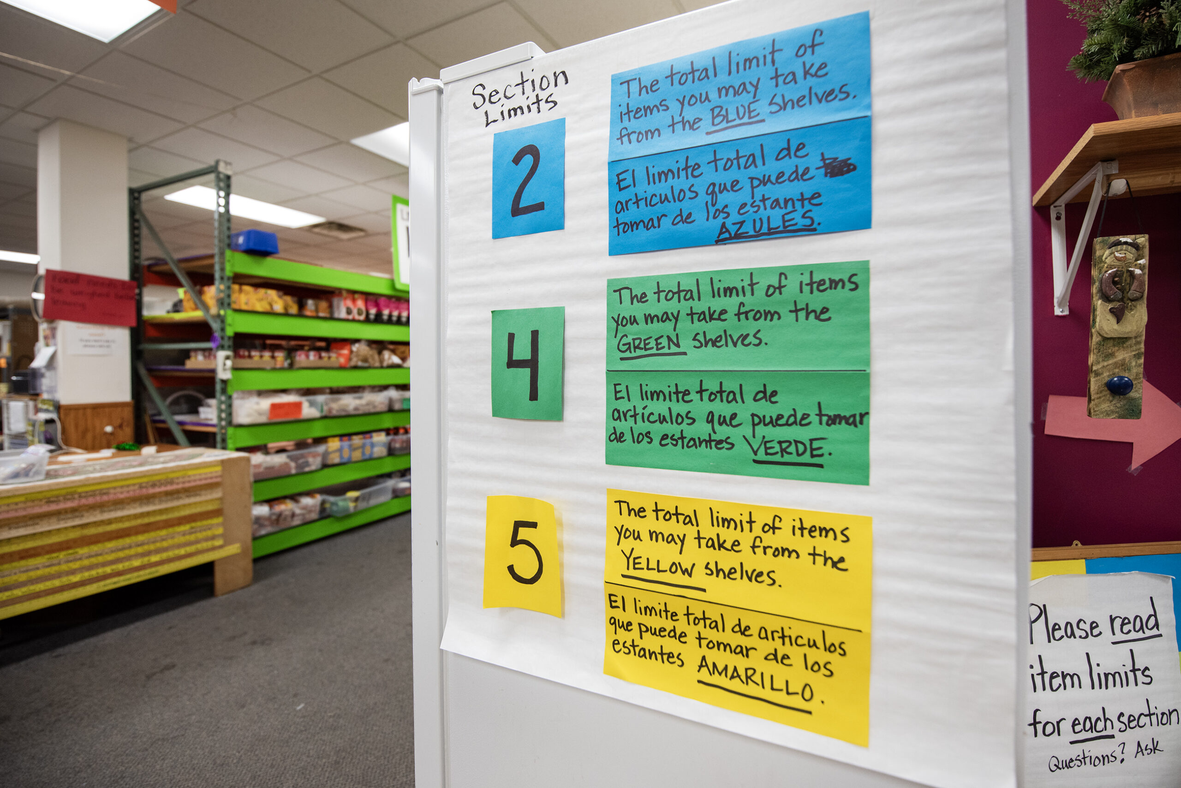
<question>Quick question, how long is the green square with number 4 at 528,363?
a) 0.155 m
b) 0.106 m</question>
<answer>b)</answer>
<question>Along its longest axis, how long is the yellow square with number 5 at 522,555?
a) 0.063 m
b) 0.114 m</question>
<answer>b)</answer>
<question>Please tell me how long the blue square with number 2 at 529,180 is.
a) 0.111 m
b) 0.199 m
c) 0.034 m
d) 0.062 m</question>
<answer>a)</answer>
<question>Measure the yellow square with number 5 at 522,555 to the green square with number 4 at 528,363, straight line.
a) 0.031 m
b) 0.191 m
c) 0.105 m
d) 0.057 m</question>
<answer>b)</answer>
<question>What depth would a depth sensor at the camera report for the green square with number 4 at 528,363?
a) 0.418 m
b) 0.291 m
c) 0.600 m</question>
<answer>c)</answer>
